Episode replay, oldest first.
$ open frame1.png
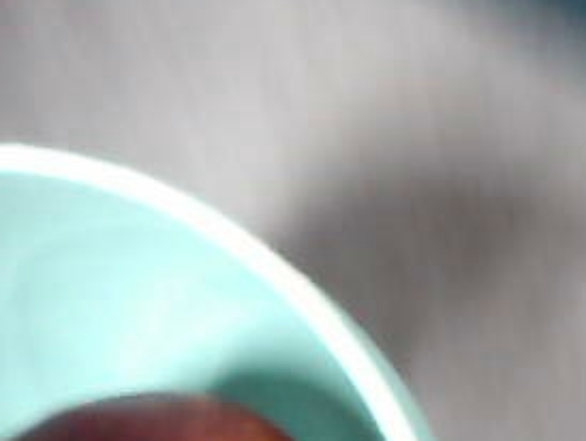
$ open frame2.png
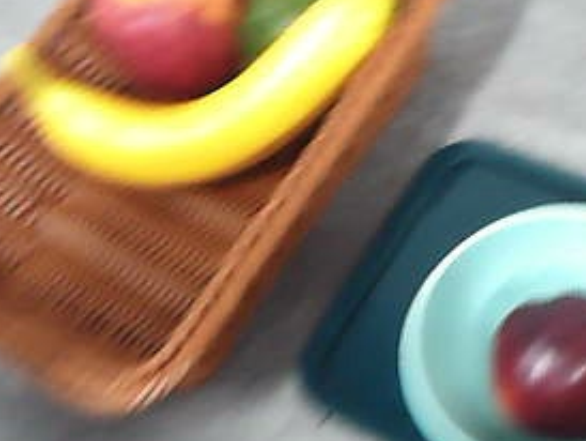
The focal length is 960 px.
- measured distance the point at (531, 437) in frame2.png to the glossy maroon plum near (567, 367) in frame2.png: 4.5 centimeters
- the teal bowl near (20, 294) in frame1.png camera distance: 15.6 centimeters
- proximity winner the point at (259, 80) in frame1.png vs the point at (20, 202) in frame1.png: the point at (20, 202) in frame1.png
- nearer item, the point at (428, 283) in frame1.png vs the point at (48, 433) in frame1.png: the point at (48, 433) in frame1.png
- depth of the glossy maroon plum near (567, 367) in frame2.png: 34.7 centimeters
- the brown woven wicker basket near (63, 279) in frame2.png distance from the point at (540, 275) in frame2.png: 24.8 centimeters
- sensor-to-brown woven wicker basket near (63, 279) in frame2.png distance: 51.8 centimeters
